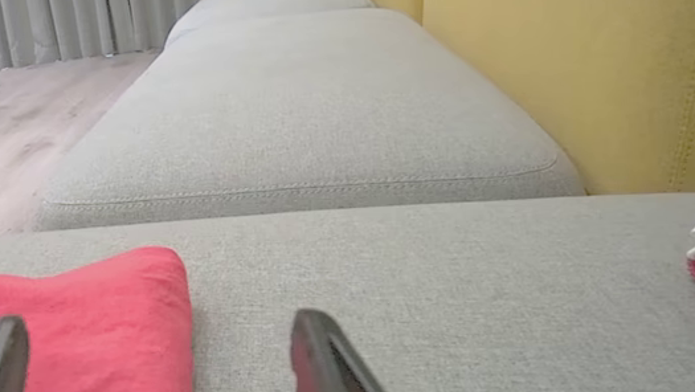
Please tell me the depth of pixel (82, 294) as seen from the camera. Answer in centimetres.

About 27 cm.

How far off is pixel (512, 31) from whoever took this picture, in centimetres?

Its depth is about 96 cm.

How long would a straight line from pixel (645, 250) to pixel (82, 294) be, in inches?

The distance is about 12 in.

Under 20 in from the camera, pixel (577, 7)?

nope

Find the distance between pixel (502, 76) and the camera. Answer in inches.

Its depth is about 39 in.

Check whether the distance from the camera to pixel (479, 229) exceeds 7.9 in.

yep

